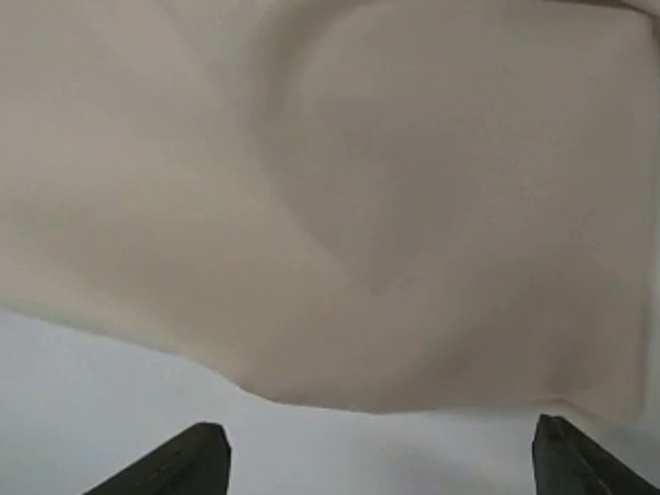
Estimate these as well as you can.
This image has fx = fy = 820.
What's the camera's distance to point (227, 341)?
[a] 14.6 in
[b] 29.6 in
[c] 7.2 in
c

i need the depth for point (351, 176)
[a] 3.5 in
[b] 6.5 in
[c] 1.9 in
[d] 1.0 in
b

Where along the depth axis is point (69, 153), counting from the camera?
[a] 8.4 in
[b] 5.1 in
a

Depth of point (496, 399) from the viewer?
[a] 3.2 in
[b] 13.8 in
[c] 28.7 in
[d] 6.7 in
d

